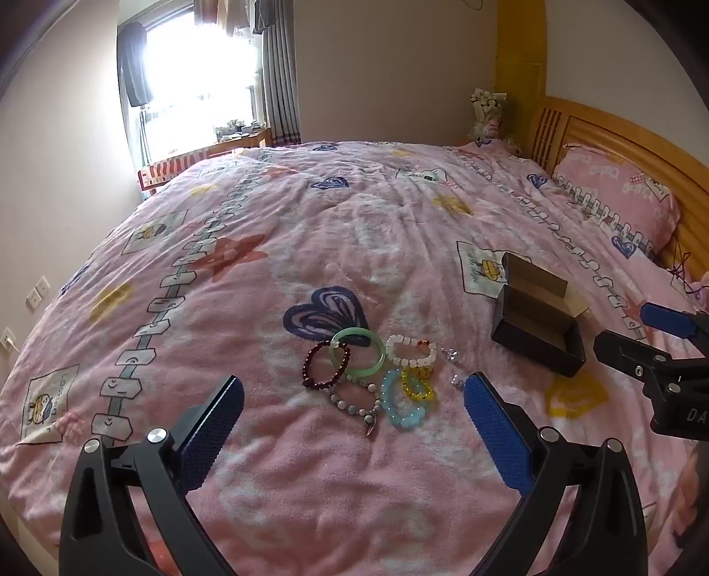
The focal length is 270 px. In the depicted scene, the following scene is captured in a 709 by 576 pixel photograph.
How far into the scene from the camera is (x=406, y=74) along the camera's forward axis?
136.7 cm

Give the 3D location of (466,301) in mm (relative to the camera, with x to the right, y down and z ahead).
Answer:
(179, -7, 403)

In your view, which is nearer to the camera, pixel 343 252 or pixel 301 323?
pixel 301 323

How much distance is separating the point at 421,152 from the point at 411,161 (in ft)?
0.65

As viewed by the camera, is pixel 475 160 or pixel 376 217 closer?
pixel 376 217

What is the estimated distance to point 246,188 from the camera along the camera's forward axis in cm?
77.2

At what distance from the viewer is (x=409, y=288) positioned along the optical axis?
0.43 m

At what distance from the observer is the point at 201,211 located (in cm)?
67.0

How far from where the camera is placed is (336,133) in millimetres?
1700

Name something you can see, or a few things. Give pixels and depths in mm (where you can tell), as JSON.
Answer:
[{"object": "pink pillow", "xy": [621, 195]}, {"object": "small desk", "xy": [231, 146]}, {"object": "open black box", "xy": [537, 327], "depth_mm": 372}, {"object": "dark red bead bracelet", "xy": [325, 366]}, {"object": "green jade bangle", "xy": [358, 357]}]

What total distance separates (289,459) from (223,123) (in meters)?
2.72

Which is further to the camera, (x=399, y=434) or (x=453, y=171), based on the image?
(x=453, y=171)

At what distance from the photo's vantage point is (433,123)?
1.58m

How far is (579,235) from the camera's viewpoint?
603 mm

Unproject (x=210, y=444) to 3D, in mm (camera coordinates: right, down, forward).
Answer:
(-48, 47, 74)

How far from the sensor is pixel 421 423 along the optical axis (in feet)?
0.92

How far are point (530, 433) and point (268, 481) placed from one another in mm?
252

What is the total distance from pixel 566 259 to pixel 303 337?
2.050ft
